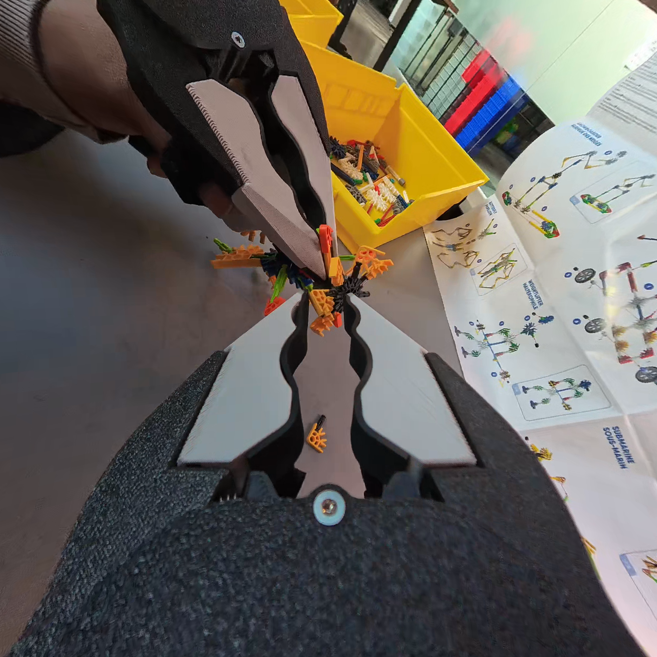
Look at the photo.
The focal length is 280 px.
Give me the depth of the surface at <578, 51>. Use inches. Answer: 116.0 inches
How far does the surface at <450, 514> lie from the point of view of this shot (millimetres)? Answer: 51 millimetres
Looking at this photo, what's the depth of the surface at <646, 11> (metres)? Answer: 2.586 metres
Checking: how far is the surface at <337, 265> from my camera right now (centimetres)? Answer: 15.1 centimetres
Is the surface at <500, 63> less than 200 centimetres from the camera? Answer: No
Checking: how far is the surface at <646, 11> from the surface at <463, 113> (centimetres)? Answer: 182.6 centimetres
